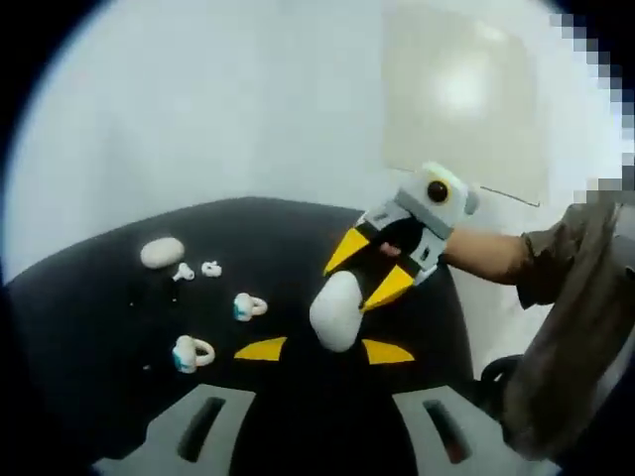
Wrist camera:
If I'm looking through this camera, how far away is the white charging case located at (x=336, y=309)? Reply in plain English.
Roughly 5 inches.
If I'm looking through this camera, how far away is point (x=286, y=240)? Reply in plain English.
Roughly 13 inches.
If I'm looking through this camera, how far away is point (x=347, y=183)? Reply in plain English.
Roughly 26 inches.
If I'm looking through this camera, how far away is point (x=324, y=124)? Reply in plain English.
Roughly 24 inches.
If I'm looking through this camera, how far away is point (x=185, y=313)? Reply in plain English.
Roughly 6 inches.
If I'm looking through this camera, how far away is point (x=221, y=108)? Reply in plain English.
Roughly 22 inches.
